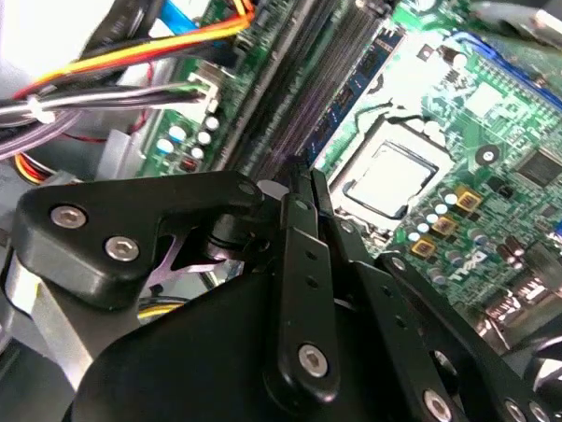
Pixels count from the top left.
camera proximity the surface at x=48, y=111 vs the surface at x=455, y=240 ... the surface at x=48, y=111
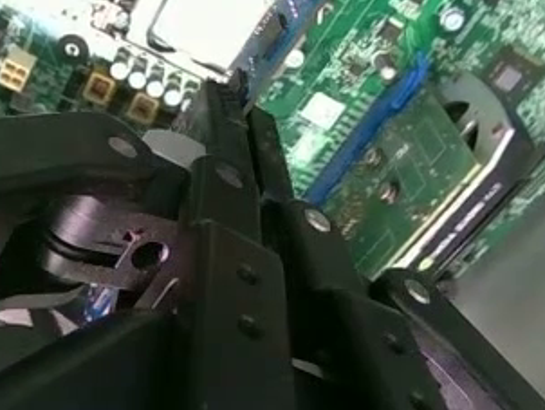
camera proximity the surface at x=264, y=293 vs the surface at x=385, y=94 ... the surface at x=264, y=293
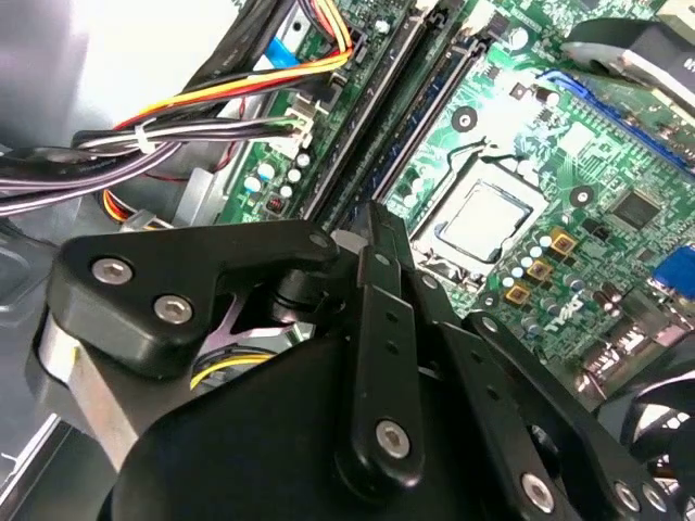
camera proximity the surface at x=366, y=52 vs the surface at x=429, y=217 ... the surface at x=366, y=52
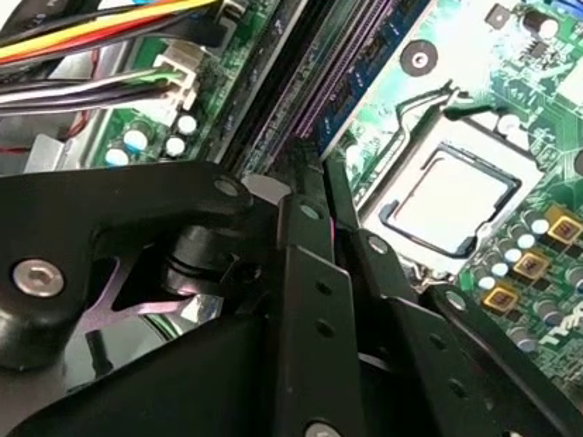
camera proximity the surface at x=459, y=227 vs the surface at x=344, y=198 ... the surface at x=344, y=198
